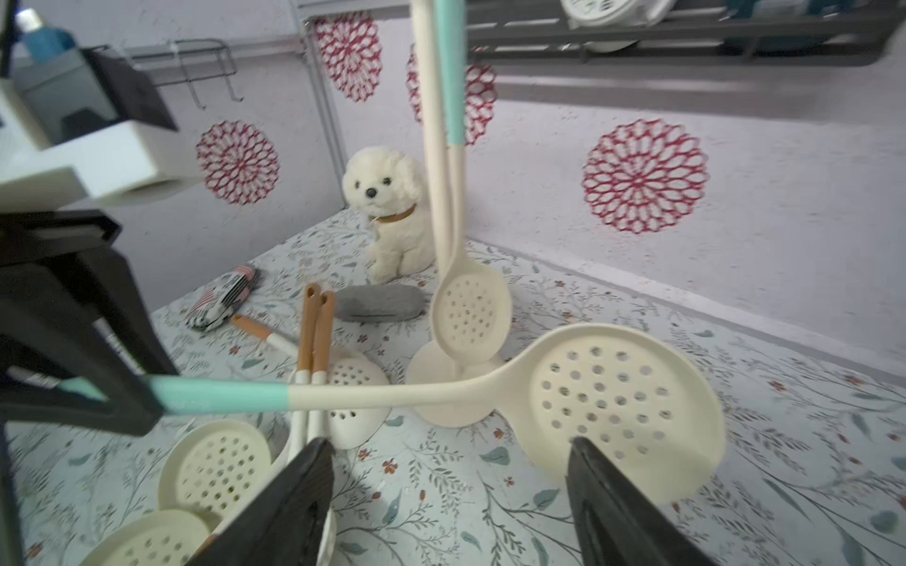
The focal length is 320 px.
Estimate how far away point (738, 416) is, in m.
0.376
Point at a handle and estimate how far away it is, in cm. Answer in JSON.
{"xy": [313, 289], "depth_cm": 46.4}
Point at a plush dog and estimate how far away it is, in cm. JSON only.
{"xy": [382, 179], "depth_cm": 52.6}
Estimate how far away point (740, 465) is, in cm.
33.7
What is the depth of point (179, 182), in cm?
14.0
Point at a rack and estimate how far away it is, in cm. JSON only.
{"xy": [517, 30], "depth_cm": 40.8}
